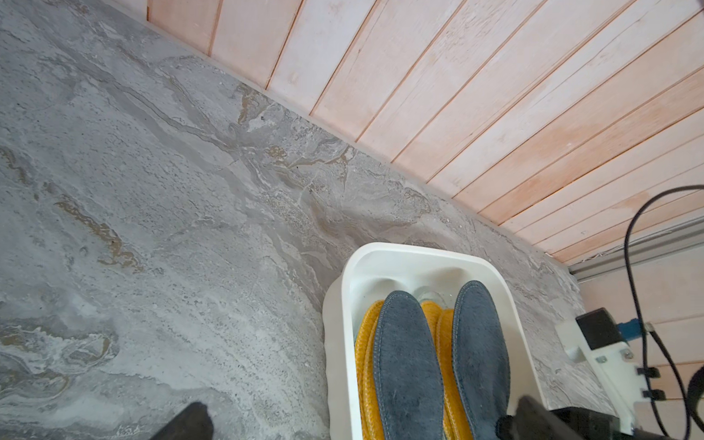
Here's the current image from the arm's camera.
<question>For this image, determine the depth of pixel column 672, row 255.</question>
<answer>Approximately 56.1 cm</answer>
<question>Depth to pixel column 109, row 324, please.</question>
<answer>Approximately 21.4 cm</answer>
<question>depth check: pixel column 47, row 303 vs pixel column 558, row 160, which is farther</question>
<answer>Pixel column 558, row 160</answer>
